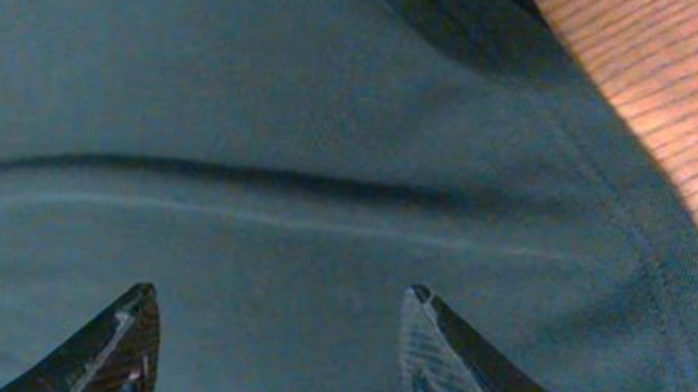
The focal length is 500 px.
Is the cloth @ <142, 88> located at the right of the gripper, in this picture? True or false?
Answer: False.
Advance the TCP 86 mm along its approach direction: would it remain short of the cloth @ <142, 88>? True or false?
Answer: True.
